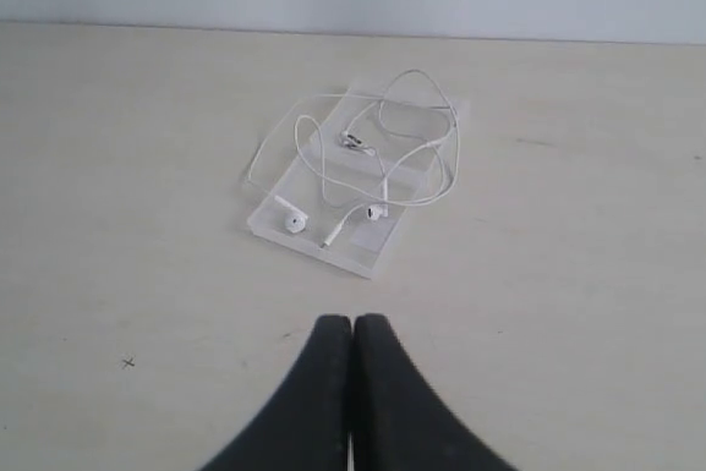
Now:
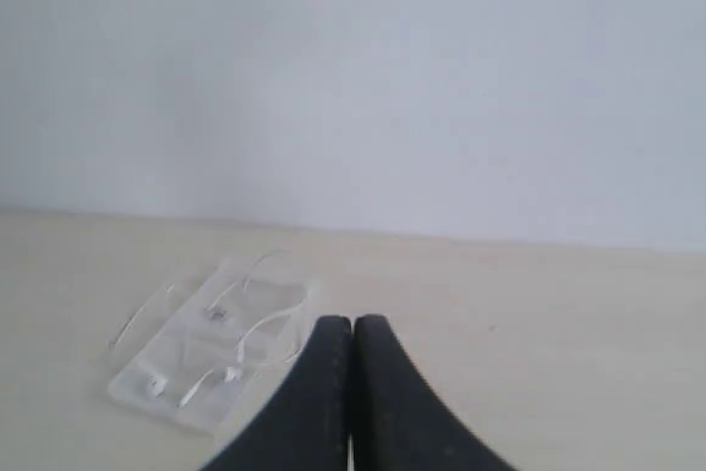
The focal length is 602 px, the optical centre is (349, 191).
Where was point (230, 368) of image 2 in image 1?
[375, 206]
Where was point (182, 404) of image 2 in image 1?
[327, 243]
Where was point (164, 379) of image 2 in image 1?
[305, 216]
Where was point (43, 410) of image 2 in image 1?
[185, 245]
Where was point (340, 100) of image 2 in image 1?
out of view
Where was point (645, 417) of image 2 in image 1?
out of view
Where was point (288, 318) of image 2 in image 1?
[436, 149]
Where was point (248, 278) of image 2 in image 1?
[385, 100]
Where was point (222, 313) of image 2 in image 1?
[359, 141]
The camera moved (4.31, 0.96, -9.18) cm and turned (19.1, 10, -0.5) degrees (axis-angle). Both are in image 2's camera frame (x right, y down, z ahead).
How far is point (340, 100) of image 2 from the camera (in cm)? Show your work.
Match in image 1: out of view, so can't triangulate
Estimated depth ≈ 62.9 cm
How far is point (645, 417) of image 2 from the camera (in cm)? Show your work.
Match in image 1: out of view, so can't triangulate
Estimated depth ≈ 48.6 cm
